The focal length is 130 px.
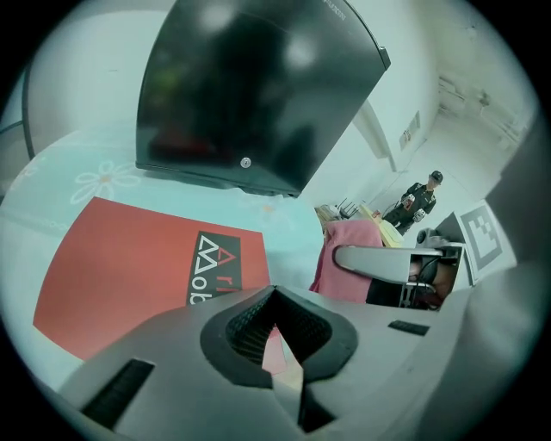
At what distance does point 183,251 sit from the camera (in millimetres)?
116

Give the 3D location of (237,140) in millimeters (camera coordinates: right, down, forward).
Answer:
(-65, -139, 200)

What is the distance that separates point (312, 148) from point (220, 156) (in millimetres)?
201

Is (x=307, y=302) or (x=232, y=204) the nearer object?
(x=307, y=302)

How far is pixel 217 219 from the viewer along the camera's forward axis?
211mm

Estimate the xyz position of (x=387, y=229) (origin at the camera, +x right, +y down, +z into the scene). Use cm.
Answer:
(116.2, 9.2, 108.8)

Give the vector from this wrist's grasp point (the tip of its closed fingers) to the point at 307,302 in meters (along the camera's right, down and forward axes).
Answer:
(0.013, -0.001, -0.036)

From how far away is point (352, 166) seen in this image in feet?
4.346

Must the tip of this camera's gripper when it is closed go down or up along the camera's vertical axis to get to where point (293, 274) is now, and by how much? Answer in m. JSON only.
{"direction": "down", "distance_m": 0.036}

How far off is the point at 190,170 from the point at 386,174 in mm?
2531

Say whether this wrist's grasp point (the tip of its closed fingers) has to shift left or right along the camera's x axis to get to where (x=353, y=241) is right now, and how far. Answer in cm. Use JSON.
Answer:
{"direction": "right", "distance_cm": 7.4}

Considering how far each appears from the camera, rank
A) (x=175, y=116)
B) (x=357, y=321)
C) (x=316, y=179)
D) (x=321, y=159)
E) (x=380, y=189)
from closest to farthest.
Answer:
(x=357, y=321) → (x=175, y=116) → (x=321, y=159) → (x=316, y=179) → (x=380, y=189)

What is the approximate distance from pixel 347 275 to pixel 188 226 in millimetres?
181

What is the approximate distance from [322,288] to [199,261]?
129 millimetres

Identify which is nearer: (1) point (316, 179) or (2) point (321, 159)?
(2) point (321, 159)

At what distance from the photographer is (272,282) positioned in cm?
18.0

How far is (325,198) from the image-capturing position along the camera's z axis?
163.0 centimetres

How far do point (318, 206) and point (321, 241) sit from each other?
4.996ft

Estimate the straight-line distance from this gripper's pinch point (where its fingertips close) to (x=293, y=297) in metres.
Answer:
0.028

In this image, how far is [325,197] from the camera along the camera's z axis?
161.4 centimetres

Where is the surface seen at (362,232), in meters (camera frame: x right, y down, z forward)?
(0.092, 0.013, 0.122)

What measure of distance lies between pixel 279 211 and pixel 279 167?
3.95 inches

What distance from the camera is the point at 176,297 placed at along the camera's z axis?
86 mm

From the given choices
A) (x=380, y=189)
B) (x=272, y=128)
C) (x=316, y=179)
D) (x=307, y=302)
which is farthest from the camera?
(x=380, y=189)

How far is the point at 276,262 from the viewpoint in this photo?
209mm

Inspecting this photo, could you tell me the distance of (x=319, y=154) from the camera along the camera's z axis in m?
0.291
